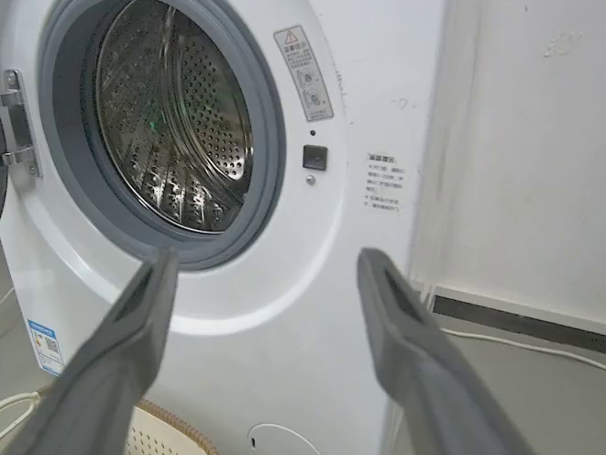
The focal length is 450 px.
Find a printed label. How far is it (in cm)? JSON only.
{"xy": [291, 38], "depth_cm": 37.7}
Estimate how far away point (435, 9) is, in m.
0.304
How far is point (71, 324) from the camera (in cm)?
69.0
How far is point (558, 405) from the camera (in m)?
0.741
